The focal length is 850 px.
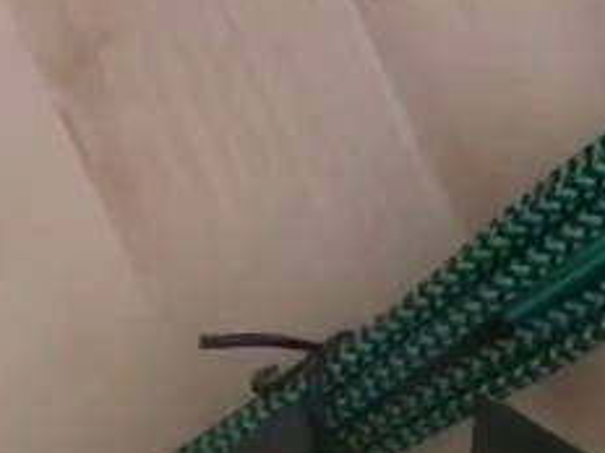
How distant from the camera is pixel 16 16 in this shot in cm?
13.0

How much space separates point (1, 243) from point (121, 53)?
0.115ft

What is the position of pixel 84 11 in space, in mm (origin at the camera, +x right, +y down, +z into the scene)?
(-32, -31, 128)

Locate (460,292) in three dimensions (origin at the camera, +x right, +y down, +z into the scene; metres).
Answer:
(0.020, 0.009, 0.106)

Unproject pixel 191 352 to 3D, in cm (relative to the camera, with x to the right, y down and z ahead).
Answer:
(-1.7, 1.9, 12.6)

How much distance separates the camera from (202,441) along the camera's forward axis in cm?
11.9

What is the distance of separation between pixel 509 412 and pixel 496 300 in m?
0.01

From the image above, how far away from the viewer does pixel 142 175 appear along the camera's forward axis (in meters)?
0.13

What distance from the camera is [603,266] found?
101 millimetres

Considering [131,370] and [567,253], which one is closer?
[567,253]

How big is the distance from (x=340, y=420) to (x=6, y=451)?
0.06 metres

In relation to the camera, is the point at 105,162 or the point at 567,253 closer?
the point at 567,253

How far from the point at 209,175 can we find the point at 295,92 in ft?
0.06

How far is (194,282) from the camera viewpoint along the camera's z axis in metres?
0.12

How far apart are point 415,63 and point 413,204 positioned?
0.02 meters

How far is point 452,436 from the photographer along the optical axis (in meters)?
0.12

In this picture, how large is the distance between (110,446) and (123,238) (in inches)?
1.28

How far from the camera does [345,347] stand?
11.2cm

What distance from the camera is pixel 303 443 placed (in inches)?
3.58

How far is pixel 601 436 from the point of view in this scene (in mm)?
113
